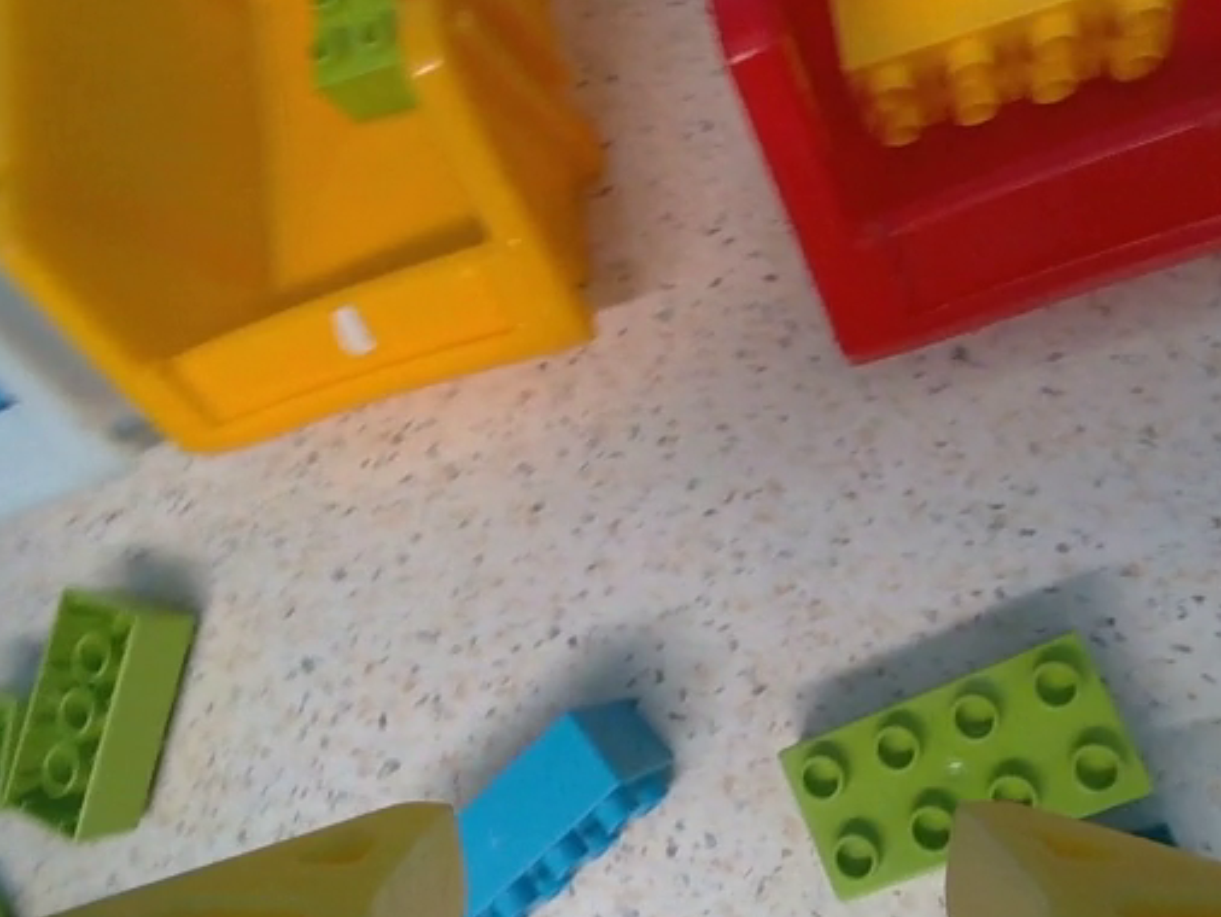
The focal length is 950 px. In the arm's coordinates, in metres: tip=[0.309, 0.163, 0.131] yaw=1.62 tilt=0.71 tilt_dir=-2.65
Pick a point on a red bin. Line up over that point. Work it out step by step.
Red bin: at (1120, 177)
Going straight down, the gripper lands at: (877, 757)
Error right in the picture ≈ 0.050 m
Error up in the picture ≈ 0.100 m
Picture right, in the arm's axes = (cos(yaw), sin(yaw)) = (cos(1.62), sin(1.62)) = (-0.049, 0.999)
Picture up, in the arm's axes = (-sin(yaw), cos(yaw)) = (-0.999, -0.049)
Move = error right × picture right + error up × picture up = 0.050 × (-0.049, 0.999) + 0.100 × (-0.999, -0.049) = (-0.102, 0.045) m
Goal = tip + move = (0.309, 0.163) + (-0.102, 0.045) = (0.207, 0.208) m
Distance to move = √((-0.102)² + 0.045²) = 0.111 m
Lined up before the move (within 0.02 m)? 0.111 ≥ 0.02, so no
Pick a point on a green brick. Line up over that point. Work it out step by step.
Green brick: at (968, 761)
Going straight down, the gripper lands at: (877, 757)
Error right in the picture ≈ 0.017 m
Error up in the picture ≈ 0.000 m
Picture right, in the arm's axes = (cos(yaw), sin(yaw)) = (cos(1.62), sin(1.62)) = (-0.049, 0.999)
Picture up, in the arm's axes = (-sin(yaw), cos(yaw)) = (-0.999, -0.049)
Move = error right × picture right + error up × picture up = 0.017 × (-0.049, 0.999) + 0.000 × (-0.999, -0.049) = (-0.001, 0.017) m
Goal = tip + move = (0.309, 0.163) + (-0.001, 0.017) = (0.308, 0.180) m
Distance to move = √((-0.001)² + 0.017²) = 0.017 m
Lined up before the move (within 0.02 m)? 0.017 < 0.02, so yes
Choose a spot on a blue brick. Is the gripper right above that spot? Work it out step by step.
Blue brick: at (553, 824)
Going straight down, the gripper lands at: (877, 757)
Error right in the picture ≈ -0.066 m
Error up in the picture ≈ -0.014 m
Picture right, in the arm's axes = (cos(yaw), sin(yaw)) = (cos(1.62), sin(1.62)) = (-0.049, 0.999)
Picture up, in the arm's axes = (-sin(yaw), cos(yaw)) = (-0.999, -0.049)
Move = error right × picture right + error up × picture up = -0.066 × (-0.049, 0.999) + (-0.014) × (-0.999, -0.049) = (0.017, -0.065) m
Goal = tip + move = (0.309, 0.163) + (0.017, -0.065) = (0.326, 0.098) m
Distance to move = √(0.017² + (-0.065)²) = 0.067 m
Lined up (within 0.02 m)? 0.067 ≥ 0.02, so no
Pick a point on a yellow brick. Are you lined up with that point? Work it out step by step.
Yellow brick: at (1012, 8)
Going straight down, the gripper lands at: (877, 757)
Error right in the picture ≈ 0.035 m
Error up in the picture ≈ 0.141 m
Picture right, in the arm's axes = (cos(yaw), sin(yaw)) = (cos(1.62), sin(1.62)) = (-0.049, 0.999)
Picture up, in the arm's axes = (-sin(yaw), cos(yaw)) = (-0.999, -0.049)
Move = error right × picture right + error up × picture up = 0.035 × (-0.049, 0.999) + 0.141 × (-0.999, -0.049) = (-0.143, 0.028) m
Goal = tip + move = (0.309, 0.163) + (-0.143, 0.028) = (0.166, 0.191) m
Distance to move = √((-0.143)² + 0.028²) = 0.146 m
Lined up (within 0.02 m)? 0.146 ≥ 0.02, so no
